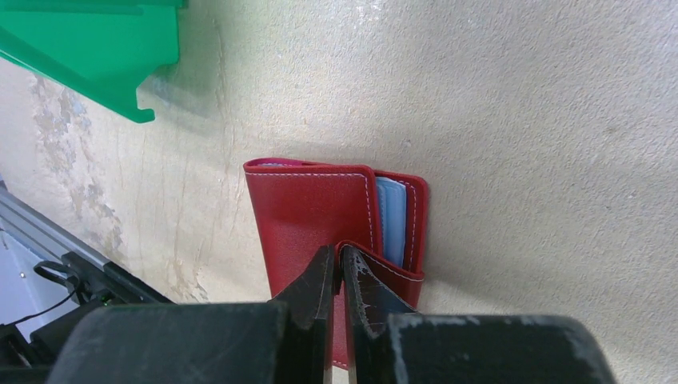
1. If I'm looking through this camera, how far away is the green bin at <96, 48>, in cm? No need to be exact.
The camera is 14 cm from the green bin at <96, 48>.
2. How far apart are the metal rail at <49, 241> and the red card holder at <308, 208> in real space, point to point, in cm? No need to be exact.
41 cm or so.
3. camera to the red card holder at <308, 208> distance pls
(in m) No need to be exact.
Depth: 0.15 m.
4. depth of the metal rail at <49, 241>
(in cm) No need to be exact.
Close to 39 cm.
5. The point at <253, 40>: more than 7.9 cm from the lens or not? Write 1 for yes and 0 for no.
1
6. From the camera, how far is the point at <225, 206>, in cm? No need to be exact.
I'd estimate 20 cm.
